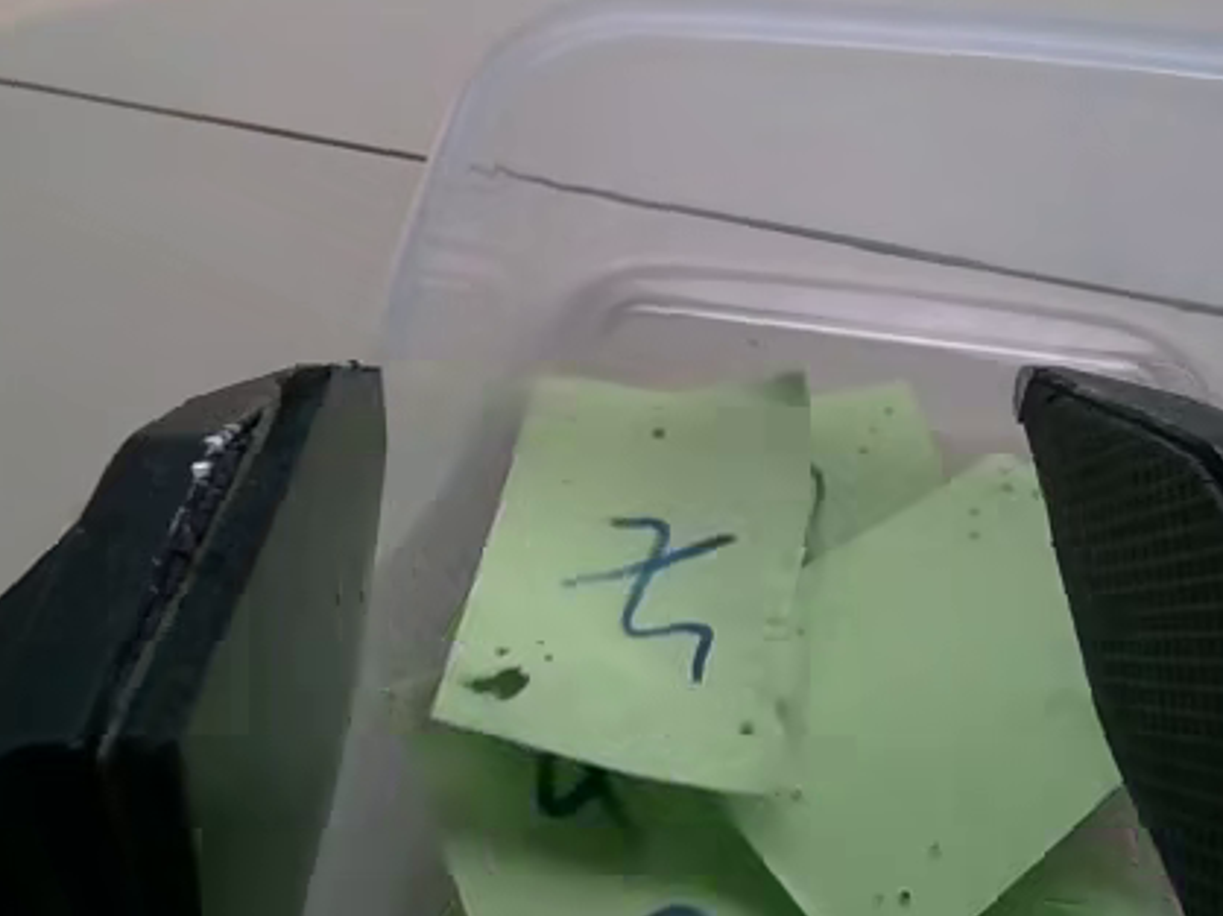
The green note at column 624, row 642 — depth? 153 mm.
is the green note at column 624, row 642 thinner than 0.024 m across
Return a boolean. False
